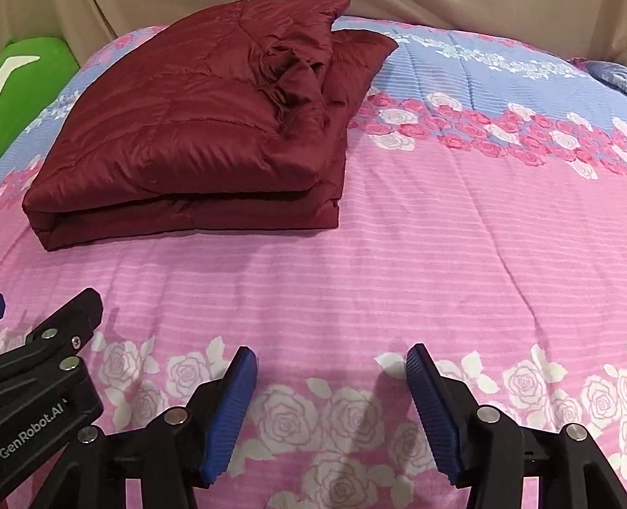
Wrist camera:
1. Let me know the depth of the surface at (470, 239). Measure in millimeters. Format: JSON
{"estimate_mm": 172}
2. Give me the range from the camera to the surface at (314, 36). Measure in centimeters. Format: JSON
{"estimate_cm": 20.9}
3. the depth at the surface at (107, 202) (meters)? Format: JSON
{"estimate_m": 0.171}
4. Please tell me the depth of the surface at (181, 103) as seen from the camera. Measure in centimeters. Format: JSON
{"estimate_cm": 18.1}
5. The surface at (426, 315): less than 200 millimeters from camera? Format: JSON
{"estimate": true}
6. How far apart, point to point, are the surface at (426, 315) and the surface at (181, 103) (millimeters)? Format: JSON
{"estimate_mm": 196}
